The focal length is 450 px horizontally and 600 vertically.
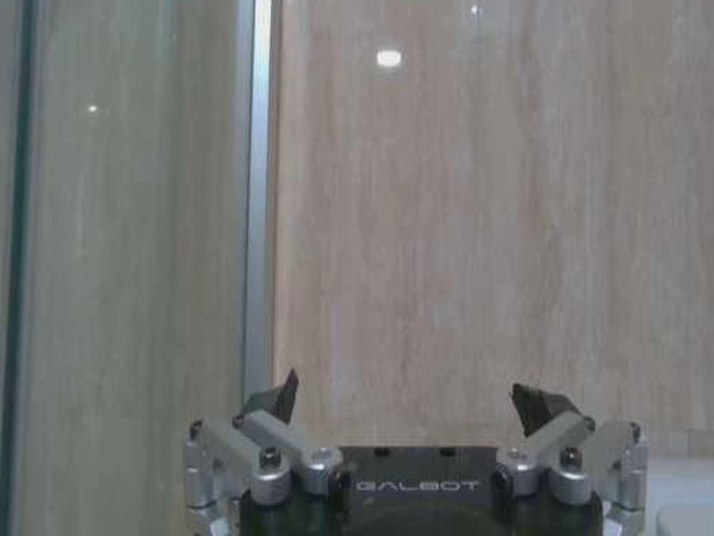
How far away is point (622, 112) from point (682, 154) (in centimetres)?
9.2

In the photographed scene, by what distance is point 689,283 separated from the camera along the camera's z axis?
1.827 feet

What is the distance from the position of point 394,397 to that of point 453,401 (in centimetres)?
7.4

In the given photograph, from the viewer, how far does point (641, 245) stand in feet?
1.855

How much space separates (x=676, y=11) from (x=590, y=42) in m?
0.126

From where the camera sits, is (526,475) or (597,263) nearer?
(526,475)

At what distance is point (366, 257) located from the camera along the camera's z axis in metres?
0.585

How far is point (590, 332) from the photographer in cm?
55.6

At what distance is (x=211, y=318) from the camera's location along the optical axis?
0.543 meters

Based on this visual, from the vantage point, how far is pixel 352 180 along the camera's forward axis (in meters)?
0.597

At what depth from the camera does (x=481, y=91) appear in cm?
59.4

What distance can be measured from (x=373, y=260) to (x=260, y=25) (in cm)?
27.0

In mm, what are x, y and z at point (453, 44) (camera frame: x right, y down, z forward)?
(132, -228, 602)

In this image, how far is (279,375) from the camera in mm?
595

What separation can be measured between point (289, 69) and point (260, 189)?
0.143 meters

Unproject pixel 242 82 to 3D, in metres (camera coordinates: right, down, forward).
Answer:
(-0.144, -0.176, 0.576)

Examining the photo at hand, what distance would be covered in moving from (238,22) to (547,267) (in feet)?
1.525

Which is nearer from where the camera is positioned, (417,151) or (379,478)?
(379,478)

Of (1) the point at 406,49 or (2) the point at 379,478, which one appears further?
(1) the point at 406,49

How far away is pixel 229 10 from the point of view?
1.895ft

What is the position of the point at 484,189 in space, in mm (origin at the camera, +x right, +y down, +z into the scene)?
(168, -77, 583)
